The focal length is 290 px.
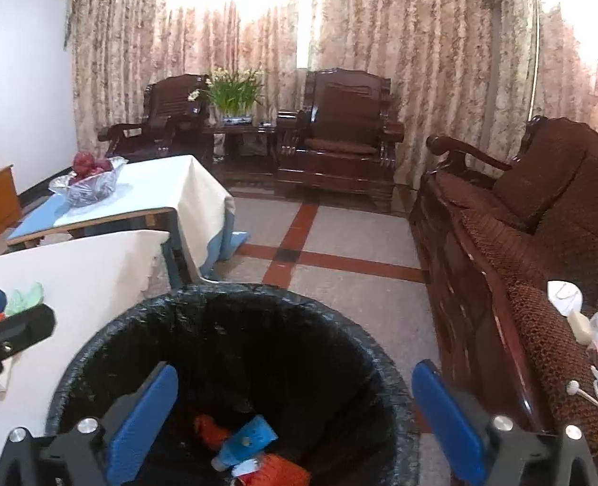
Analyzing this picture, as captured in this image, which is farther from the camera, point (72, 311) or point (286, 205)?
point (286, 205)

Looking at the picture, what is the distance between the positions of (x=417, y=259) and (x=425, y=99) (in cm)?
163.2

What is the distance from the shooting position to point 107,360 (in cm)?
24.0

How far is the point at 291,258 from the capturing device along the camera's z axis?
1.378 meters

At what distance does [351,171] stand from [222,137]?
1328 mm

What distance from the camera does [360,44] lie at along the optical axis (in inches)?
81.85

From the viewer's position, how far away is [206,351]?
0.330 m

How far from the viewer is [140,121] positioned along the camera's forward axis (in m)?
2.769

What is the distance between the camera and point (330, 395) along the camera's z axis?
0.954 feet

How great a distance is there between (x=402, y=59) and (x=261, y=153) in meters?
1.537

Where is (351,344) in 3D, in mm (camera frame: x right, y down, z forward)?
(52, 98, 269)

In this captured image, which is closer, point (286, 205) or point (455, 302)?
point (455, 302)

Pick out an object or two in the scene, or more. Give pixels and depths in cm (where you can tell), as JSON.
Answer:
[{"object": "white cup", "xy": [565, 296]}, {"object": "tube", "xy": [247, 441], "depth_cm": 36.4}]

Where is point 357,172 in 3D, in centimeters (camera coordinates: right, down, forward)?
(37.8, -46.6, 185.6)

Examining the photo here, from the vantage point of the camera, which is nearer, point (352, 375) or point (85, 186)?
point (352, 375)

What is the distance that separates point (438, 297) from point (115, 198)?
1.115 metres

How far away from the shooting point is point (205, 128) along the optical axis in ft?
7.268

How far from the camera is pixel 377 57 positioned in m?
2.105
